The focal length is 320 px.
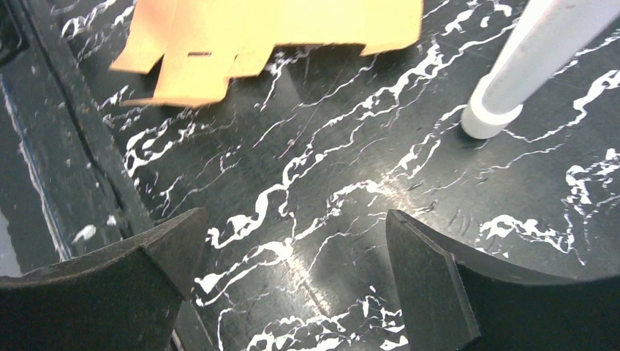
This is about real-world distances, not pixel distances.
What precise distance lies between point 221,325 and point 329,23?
0.302 meters

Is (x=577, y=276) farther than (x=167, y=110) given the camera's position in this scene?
No

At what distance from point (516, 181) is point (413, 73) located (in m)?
0.131

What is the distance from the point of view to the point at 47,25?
415mm

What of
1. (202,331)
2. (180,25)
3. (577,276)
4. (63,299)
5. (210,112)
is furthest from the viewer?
(180,25)

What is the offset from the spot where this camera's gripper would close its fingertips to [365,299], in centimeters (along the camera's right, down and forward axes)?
(5.4, 8.4, 11.6)

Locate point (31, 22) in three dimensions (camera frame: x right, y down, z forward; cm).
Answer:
(-37.6, -21.0, 42.3)

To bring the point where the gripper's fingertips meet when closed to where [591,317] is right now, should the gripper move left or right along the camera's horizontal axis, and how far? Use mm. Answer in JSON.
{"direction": "right", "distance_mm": 49}

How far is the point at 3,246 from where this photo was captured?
35.0 cm

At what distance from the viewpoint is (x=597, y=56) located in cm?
26.8

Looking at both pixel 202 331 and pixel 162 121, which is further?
pixel 162 121

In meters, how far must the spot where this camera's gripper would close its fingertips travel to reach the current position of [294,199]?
0.147

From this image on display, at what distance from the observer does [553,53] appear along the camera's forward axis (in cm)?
15.4

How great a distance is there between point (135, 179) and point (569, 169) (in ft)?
1.329

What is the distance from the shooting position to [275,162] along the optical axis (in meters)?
0.308

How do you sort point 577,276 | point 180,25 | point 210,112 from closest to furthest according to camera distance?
point 577,276 → point 210,112 → point 180,25

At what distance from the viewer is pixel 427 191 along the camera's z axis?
27.3 centimetres

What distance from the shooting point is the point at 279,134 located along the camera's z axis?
0.313 metres

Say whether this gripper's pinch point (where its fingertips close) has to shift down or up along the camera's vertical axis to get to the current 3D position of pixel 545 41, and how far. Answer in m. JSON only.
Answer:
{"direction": "up", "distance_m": 0.084}

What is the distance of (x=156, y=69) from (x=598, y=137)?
43.4 cm

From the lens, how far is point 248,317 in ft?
0.923

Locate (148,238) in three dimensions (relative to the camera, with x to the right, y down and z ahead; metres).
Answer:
(-0.053, 0.020, 0.104)

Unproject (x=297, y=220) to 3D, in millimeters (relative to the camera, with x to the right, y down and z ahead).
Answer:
(-12, 38, 291)

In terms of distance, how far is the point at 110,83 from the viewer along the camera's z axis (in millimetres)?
372

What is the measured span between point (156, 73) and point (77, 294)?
35.2cm

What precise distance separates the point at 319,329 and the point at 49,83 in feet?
1.433
